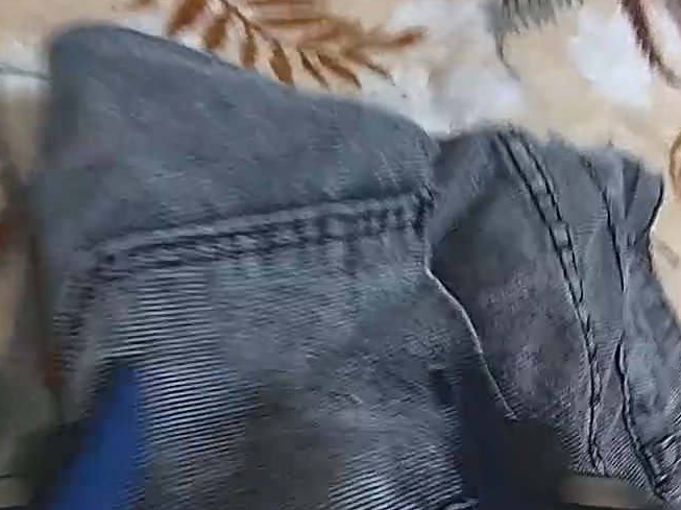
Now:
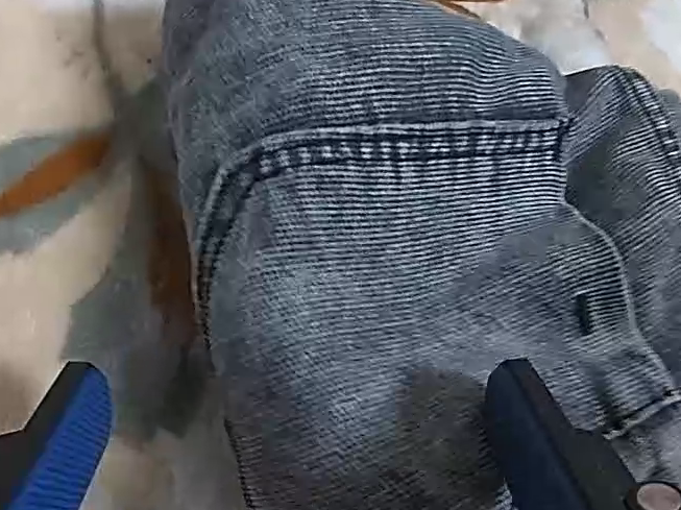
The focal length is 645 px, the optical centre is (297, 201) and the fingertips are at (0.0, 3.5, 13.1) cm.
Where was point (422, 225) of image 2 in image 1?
[270, 313]
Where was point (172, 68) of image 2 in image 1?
[42, 168]
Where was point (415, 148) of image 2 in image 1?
[259, 242]
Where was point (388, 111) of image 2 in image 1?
[230, 207]
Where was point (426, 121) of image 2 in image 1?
[271, 213]
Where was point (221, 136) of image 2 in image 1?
[71, 240]
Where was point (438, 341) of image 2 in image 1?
[289, 420]
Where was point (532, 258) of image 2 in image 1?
[385, 337]
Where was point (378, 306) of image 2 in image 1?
[223, 393]
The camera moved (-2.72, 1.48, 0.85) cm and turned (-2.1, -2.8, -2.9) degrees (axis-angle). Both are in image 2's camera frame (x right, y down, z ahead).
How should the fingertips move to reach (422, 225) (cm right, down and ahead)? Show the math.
Same point in image 1: (270, 313)
Lens distortion: small
Without the rotation = (270, 313) rotated by (2.1, 2.8, 2.9) degrees = (297, 288)
Disparity in x = 297 - 422 = -125 px
Pixels from centre = 297 - 297 = 0 px
Depth = (focal length × move right - pixels from centre × move ahead) / disparity = (645 × (-2.72) - 0 × 0.85) / (-125) = (-1754.4 - 0) / (-125) = -1754.4 / (-125) = 14.0 cm
Right of the camera = (x - centre x) × depth / focal length = (422 - 297) × 14.0 / 645 = 2.7 cm
Down from the camera = (y - centre y) × depth / focal length = (225 - 201) × 14.0 / 645 = 0.5 cm
Offset = (right, down, depth) - fingertips = (2.7, 0.5, 14.0) - (0.0, 3.5, 13.1) = (2.7, -3.0, 0.9) cm
Between the fingers? no
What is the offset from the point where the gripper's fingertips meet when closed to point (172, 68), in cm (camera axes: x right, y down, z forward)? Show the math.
Same point in image 1: (42, 168)
Lens distortion: too large to triangulate
Estimated depth ≈ 16.1 cm
Right of the camera = (x - centre x) × depth / focal length = (172 - 297) × 16.1 / 645 = -3.1 cm
Down from the camera = (y - centre y) × depth / focal length = (68 - 201) × 16.1 / 645 = -3.3 cm
Offset = (right, down, depth) - fingertips = (-3.1, -3.3, 16.1) - (0.0, 3.5, 13.1) = (-3.1, -6.8, 3.0) cm
Between the fingers? no
